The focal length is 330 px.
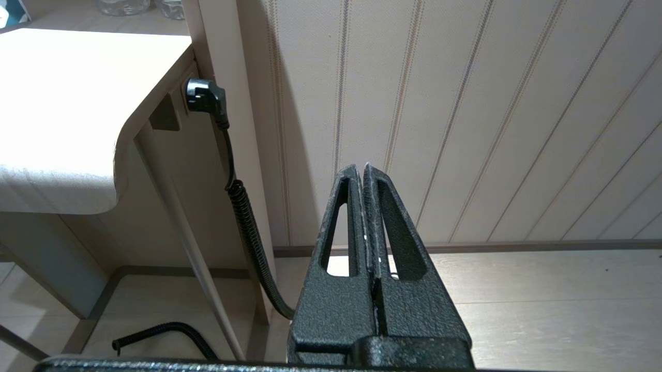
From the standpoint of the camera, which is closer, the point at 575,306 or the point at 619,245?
the point at 575,306

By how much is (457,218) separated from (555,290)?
1.211ft

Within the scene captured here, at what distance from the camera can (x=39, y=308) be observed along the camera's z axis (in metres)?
0.94

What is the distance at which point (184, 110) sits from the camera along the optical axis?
35.4cm

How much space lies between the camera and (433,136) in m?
0.75

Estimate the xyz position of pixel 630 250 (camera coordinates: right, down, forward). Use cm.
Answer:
(96.8, 21.1, 107.8)

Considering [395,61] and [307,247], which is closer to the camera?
[395,61]

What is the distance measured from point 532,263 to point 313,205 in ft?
2.35

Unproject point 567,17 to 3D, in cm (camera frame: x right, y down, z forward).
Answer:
(40.4, -28.8, 57.0)

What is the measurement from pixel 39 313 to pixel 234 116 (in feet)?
3.07

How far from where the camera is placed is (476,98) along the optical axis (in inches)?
26.76

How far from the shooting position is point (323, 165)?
0.79 metres

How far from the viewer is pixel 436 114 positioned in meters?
0.70

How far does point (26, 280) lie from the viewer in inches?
39.32

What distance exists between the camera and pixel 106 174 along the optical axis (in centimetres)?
23.3

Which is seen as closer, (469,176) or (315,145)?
(315,145)

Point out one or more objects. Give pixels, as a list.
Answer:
- coiled black cable (249,221)

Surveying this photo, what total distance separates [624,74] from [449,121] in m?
0.34
